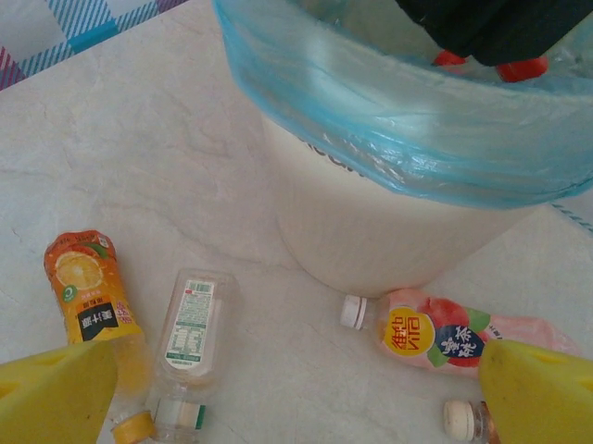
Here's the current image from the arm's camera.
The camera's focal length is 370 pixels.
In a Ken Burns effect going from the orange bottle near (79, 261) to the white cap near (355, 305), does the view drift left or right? Right
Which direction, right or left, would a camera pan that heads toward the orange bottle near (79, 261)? Left
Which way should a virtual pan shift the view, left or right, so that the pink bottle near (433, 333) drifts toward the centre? Right
